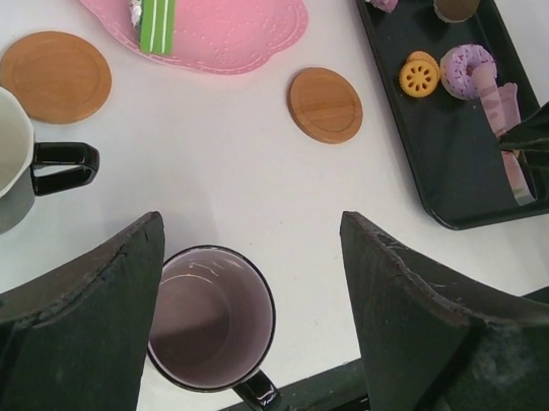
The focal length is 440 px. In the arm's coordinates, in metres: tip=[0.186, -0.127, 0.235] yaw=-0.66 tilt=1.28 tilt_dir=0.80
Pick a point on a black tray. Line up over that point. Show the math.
Black tray: pixel (447, 136)
Spot straight below the gripper: (155, 292)
Gap right in the picture ≈ 0.331 m
Gap up in the picture ≈ 0.193 m
Picture right, in the arm's axes = (cos(yaw), sin(yaw)) = (cos(-0.66), sin(-0.66)) = (0.790, -0.613)
Picture up, in the arm's axes = (-sin(yaw), cos(yaw)) = (0.613, 0.790)
Move = gap right * picture right + gap up * picture up = 0.331 * (0.790, -0.613) + 0.193 * (0.613, 0.790) = (0.380, -0.050) m
Goal = tip + move = (0.186, -0.127) + (0.380, -0.050) = (0.566, -0.177) m
Distance to move = sqrt(0.380^2 + (-0.050)^2) = 0.383 m
Lined up to begin with (within 0.02 m)? 0.383 >= 0.02, so no
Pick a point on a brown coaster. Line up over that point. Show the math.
Brown coaster: pixel (53, 70)
Spot straight below the gripper: (155, 292)
Gap right in the picture ≈ -0.104 m
Gap up in the picture ≈ 0.184 m
Picture right, in the arm's axes = (cos(yaw), sin(yaw)) = (cos(-0.66), sin(-0.66)) = (0.790, -0.613)
Picture up, in the arm's axes = (-sin(yaw), cos(yaw)) = (0.613, 0.790)
Move = gap right * picture right + gap up * picture up = -0.104 * (0.790, -0.613) + 0.184 * (0.613, 0.790) = (0.031, 0.209) m
Goal = tip + move = (0.186, -0.127) + (0.031, 0.209) = (0.217, 0.082) m
Distance to move = sqrt(0.031^2 + 0.209^2) = 0.211 m
Lined up to begin with (within 0.02 m)? 0.211 >= 0.02, so no
